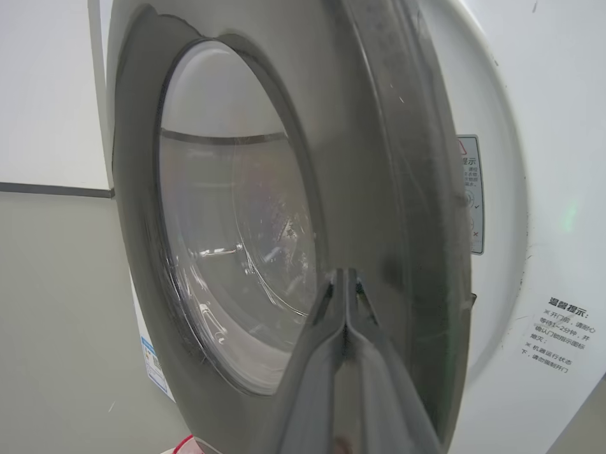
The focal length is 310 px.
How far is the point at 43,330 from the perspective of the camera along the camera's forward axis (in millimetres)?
770

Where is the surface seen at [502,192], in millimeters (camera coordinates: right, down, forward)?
(126, -22, 188)

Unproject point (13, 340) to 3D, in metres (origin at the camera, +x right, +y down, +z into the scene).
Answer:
(-0.647, 0.253, 0.732)

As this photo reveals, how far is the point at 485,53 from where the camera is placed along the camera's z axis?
0.547ft

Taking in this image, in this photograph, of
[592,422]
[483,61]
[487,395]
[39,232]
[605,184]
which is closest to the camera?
[605,184]

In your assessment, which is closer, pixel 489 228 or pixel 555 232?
pixel 555 232

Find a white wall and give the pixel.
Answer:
(11, 81)

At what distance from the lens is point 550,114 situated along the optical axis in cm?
15.1

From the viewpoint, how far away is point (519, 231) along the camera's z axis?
0.18 m

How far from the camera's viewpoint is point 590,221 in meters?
0.15

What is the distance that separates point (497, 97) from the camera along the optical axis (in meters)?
0.17

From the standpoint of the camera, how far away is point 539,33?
0.15 metres

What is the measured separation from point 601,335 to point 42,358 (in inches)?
36.39

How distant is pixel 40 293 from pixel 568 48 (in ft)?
3.77

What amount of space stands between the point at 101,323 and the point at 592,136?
0.97 metres

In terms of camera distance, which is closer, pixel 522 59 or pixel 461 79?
pixel 522 59

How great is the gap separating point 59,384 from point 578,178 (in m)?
0.86

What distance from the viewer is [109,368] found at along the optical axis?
27.16 inches
